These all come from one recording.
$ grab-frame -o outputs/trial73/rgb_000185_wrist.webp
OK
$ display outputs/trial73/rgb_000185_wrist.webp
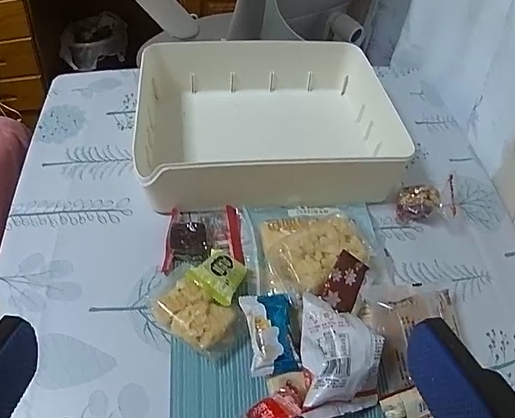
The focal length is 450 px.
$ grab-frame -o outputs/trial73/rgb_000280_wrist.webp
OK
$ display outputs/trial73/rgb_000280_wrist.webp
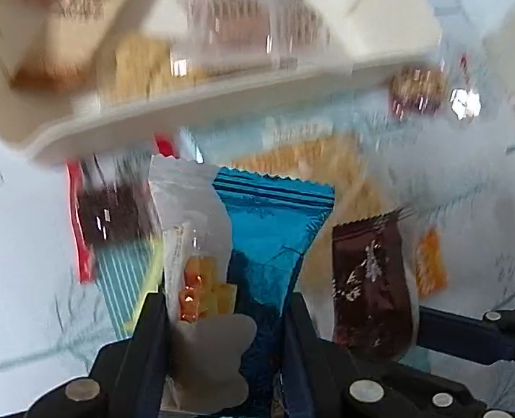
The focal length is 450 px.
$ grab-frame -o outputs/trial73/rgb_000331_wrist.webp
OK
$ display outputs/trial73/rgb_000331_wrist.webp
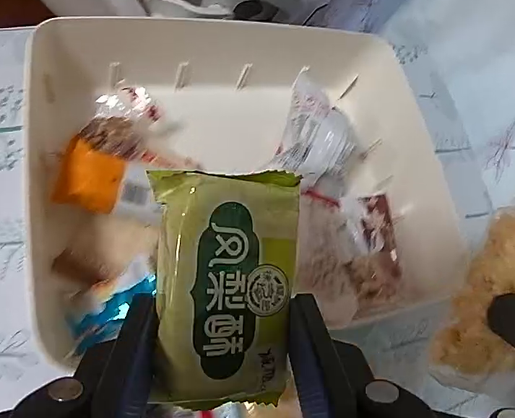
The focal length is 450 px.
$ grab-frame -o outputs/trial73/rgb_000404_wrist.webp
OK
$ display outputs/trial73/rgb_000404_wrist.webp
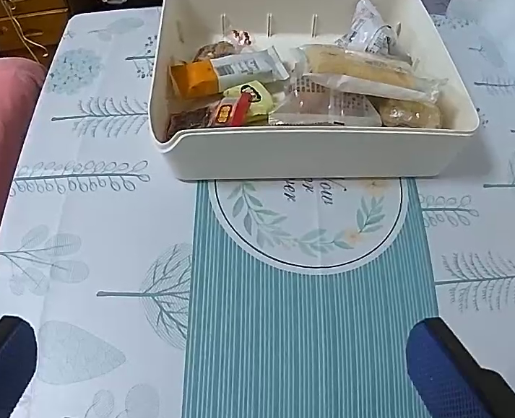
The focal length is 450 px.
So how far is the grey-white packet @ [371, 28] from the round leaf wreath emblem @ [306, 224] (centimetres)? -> 24.7 centimeters
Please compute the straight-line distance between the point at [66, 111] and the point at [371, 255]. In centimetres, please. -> 38.2 centimeters
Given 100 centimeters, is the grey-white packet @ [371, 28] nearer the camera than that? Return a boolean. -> true
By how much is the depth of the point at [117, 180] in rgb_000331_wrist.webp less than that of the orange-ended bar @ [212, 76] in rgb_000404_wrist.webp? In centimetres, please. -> 16.5 centimeters
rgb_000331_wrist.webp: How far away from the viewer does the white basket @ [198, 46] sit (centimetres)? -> 35.0 centimeters
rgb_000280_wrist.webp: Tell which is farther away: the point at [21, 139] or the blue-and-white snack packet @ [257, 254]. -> the point at [21, 139]
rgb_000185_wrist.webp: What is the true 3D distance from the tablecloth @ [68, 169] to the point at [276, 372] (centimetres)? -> 36.8 centimeters
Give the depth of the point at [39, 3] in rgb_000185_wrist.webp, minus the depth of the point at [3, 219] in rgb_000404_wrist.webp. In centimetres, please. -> 82.0 centimeters
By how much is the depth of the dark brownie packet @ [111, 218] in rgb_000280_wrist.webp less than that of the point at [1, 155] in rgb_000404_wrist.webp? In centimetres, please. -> 38.2 centimeters
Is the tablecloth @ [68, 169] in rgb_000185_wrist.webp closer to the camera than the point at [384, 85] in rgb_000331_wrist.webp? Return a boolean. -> false
